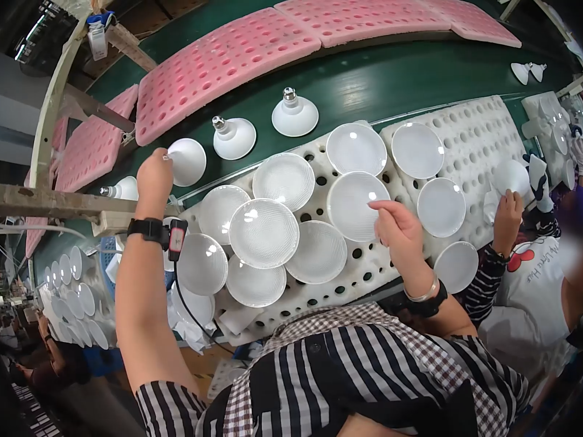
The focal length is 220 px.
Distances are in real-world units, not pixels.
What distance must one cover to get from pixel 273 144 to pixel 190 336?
0.56 m

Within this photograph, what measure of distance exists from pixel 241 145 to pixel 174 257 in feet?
1.01

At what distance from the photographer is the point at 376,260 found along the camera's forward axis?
47.3 centimetres

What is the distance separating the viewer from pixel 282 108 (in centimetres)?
47.6

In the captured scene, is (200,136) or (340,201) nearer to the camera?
(340,201)

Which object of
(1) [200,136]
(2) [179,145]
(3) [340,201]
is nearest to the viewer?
(3) [340,201]

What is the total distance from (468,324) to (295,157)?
459mm

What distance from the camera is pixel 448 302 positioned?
0.933 ft

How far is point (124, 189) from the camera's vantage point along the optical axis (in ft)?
1.73

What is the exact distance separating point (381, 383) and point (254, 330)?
15.52 inches

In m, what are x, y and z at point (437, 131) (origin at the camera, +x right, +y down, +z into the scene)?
(0.376, -0.220, 0.450)

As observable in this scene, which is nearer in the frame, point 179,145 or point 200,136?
point 179,145

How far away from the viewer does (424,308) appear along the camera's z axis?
305mm

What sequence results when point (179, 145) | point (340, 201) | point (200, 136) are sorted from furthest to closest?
point (200, 136), point (179, 145), point (340, 201)

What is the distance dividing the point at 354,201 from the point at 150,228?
1.094 ft

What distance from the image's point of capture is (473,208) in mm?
440

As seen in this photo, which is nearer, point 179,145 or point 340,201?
point 340,201

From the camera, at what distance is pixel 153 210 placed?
0.963 feet

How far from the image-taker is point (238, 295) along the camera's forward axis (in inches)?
16.05

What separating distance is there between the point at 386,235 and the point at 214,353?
5.162ft

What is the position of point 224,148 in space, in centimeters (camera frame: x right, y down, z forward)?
(-16.0, -16.9, 50.3)

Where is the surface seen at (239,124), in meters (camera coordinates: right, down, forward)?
(-0.124, -0.227, 0.498)

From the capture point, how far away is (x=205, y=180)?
0.55 meters
